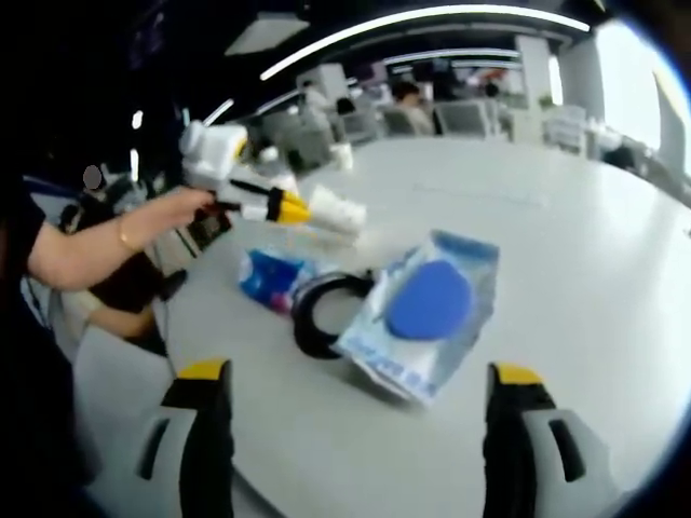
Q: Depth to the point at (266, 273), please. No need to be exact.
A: It's about 34cm away.
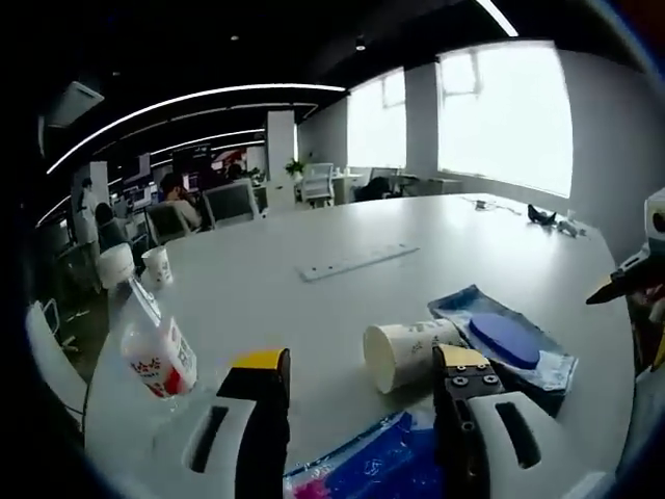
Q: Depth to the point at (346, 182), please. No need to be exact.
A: It's about 314cm away.
